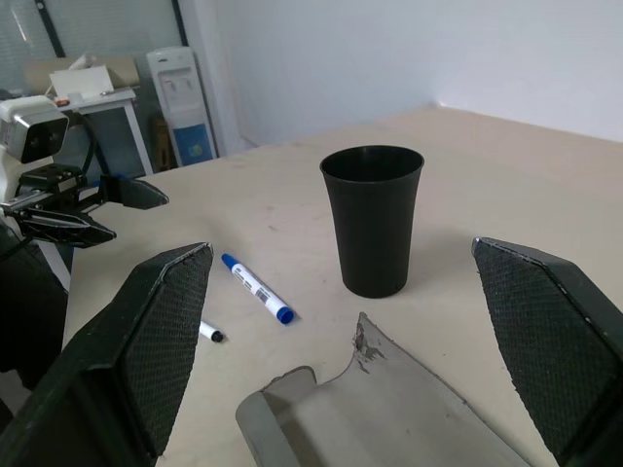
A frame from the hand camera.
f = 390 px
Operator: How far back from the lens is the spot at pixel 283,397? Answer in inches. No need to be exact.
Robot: 10 inches
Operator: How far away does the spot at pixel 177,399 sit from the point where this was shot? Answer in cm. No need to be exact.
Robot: 8 centimetres
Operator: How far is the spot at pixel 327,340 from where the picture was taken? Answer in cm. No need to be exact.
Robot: 31 centimetres
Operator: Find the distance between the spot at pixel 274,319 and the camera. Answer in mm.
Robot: 340 millimetres
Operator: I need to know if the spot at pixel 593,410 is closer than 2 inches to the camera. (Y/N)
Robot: N
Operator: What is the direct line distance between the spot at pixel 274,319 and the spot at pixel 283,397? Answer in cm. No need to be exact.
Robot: 9 centimetres
